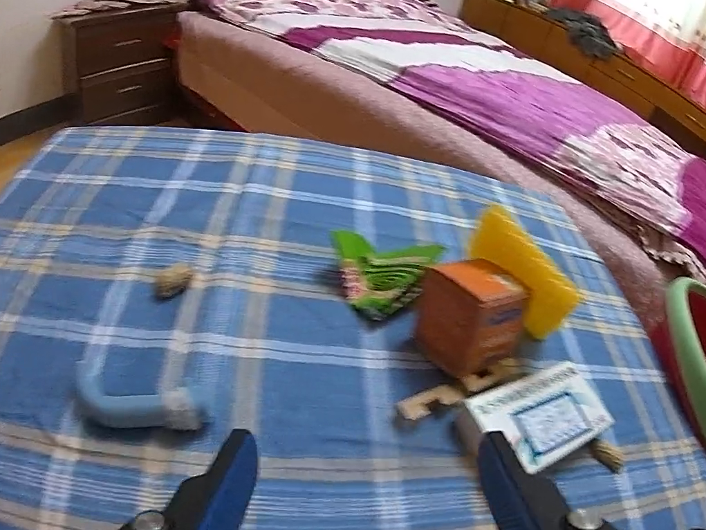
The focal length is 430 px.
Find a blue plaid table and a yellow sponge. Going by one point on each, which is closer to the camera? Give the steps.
Blue plaid table: pixel (32, 313), depth ≈ 18.8 cm
Yellow sponge: pixel (524, 268), depth ≈ 22.3 cm
Comparison: 18.8 < 22.3
Answer: blue plaid table
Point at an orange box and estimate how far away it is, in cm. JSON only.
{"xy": [471, 320], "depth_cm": 20.8}
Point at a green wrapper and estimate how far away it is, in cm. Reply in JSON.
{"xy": [382, 271], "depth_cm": 27.5}
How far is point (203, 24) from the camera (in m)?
1.13
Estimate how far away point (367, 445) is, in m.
0.20
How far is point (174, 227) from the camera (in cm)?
26.1
